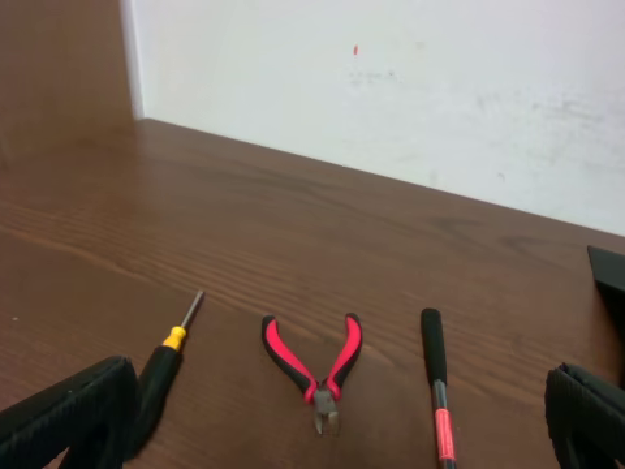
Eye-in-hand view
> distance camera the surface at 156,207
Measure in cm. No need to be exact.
49 centimeters
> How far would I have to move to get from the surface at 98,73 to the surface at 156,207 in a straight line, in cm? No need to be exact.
28 centimeters
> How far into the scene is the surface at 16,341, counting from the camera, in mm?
315 millimeters
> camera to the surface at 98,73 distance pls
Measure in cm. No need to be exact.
63 centimeters
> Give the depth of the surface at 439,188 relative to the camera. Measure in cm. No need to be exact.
60 centimeters
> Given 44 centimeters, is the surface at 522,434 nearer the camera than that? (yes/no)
Yes
